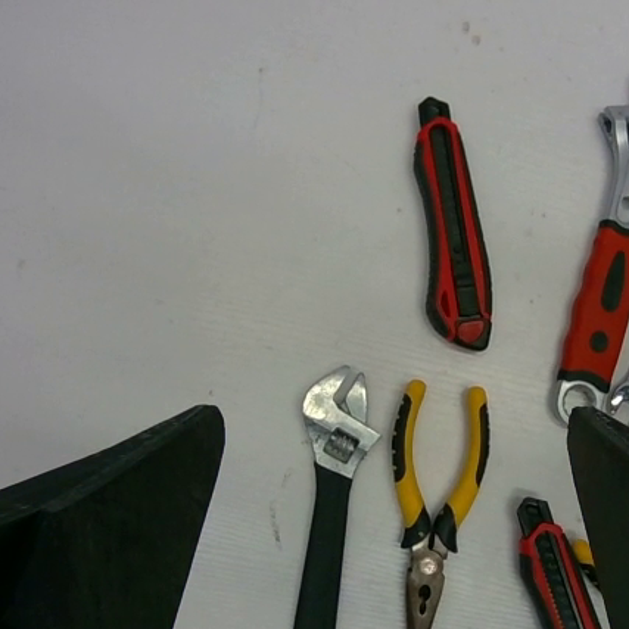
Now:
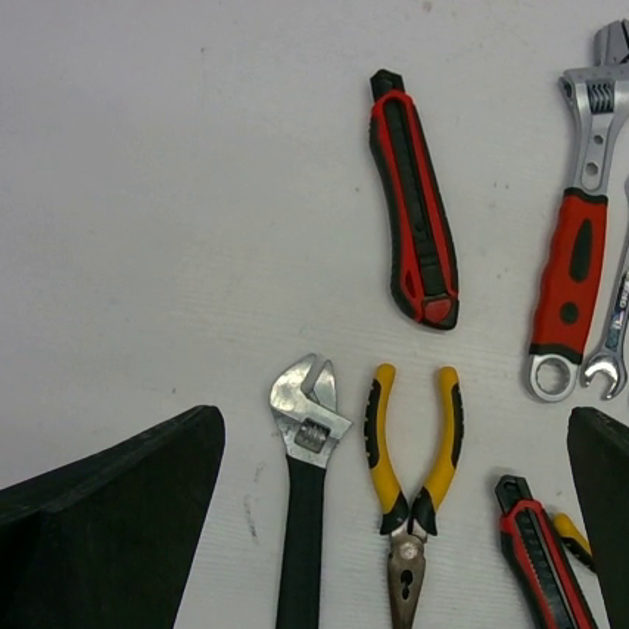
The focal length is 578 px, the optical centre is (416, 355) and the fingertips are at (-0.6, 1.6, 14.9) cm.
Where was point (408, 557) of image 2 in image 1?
[428, 572]
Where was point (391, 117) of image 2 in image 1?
[436, 142]
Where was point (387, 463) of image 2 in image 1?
[412, 478]
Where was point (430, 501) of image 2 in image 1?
[452, 518]
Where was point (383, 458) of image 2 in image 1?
[409, 473]
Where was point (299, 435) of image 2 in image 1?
[328, 444]
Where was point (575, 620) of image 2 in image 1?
out of view
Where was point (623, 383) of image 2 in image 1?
out of view
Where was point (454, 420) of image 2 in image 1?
[480, 439]
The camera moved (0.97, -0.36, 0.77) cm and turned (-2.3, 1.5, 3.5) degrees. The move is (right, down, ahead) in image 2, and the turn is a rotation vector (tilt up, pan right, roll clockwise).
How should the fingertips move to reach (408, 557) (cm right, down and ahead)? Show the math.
Match in image 1: (428, 572)
Lens distortion: small
With the camera's turn undone = (428, 572) rotated by (2.3, -1.5, -3.5) degrees = (425, 545)
Disparity in x = 425 - 408 = 17 px
Pixels from centre = 425 - 416 = 9 px
Depth = (focal length * move right - pixels from centre * move ahead) / disparity = (578 * 0.97 - 9 * 0.77) / 17 = (560.66 - 6.93) / 17 = 553.73 / 17 = 32.6 cm
Right of the camera = (x - centre x) * depth / focal length = (408 - 416) * 32.6 / 578 = -0.5 cm
Down from the camera = (y - centre y) * depth / focal length = (557 - 355) * 32.6 / 578 = 11.4 cm
Offset = (right, down, depth) - fingertips = (-0.5, 11.4, 32.6) - (-0.6, 1.6, 14.9) = (0.1, 9.8, 17.7) cm
Between the fingers? no
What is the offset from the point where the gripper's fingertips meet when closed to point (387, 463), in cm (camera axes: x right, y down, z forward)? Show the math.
Match in image 1: (412, 478)
Lens distortion: small
With the camera's turn undone = (412, 478) rotated by (2.3, -1.5, -3.5) degrees = (404, 454)
Disparity in x = 404 - 387 = 17 px
Pixels from centre = 404 - 416 = -12 px
Depth = (focal length * move right - pixels from centre * move ahead) / disparity = (578 * 0.97 - (-12) * 0.77) / 17 = (560.66 - (-9.24)) / 17 = 569.9 / 17 = 33.5 cm
Right of the camera = (x - centre x) * depth / focal length = (387 - 416) * 33.5 / 578 = -1.7 cm
Down from the camera = (y - centre y) * depth / focal length = (463 - 355) * 33.5 / 578 = 6.3 cm
Offset = (right, down, depth) - fingertips = (-1.7, 6.3, 33.5) - (-0.6, 1.6, 14.9) = (-1.1, 4.7, 18.6) cm
Between the fingers? no
